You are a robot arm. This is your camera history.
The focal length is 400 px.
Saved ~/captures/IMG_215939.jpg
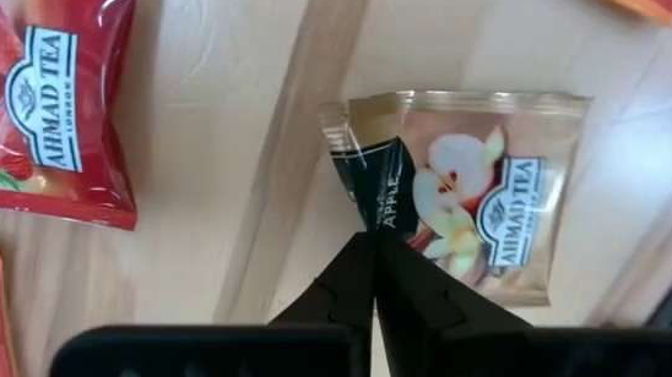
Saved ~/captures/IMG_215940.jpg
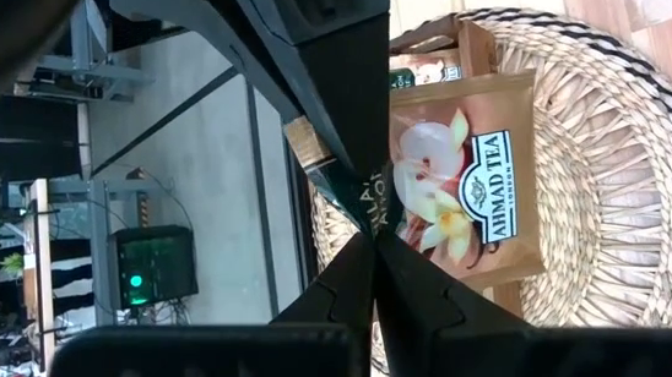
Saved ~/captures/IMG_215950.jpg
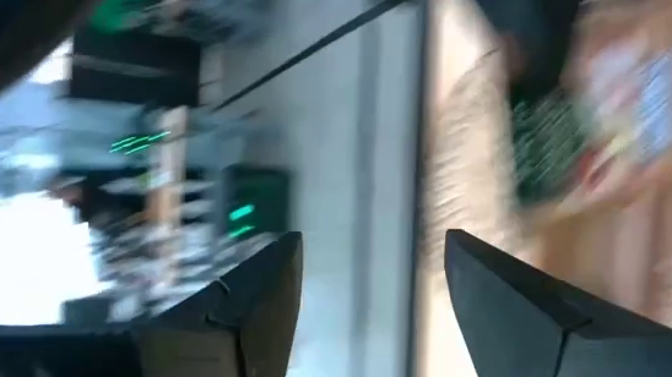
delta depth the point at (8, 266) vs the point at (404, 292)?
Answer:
Around 2.328 m
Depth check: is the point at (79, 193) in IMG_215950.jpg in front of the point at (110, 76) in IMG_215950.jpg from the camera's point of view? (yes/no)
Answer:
Yes
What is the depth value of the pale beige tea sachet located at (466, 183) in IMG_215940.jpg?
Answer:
Around 0.112 m
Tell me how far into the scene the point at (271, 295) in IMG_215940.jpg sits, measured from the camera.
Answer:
Around 1.984 m
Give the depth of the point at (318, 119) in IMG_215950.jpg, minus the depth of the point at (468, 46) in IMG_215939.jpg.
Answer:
2.436 m
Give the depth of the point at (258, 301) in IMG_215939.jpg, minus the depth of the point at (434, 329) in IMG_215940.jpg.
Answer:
0.067 m
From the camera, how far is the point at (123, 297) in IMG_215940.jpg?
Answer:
Around 2.419 m
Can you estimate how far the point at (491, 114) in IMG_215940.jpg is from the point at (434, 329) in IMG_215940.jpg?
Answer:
Around 0.068 m
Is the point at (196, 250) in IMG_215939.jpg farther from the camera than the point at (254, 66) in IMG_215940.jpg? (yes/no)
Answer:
Yes
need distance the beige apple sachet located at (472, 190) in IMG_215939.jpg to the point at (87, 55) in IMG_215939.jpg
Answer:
Around 0.102 m
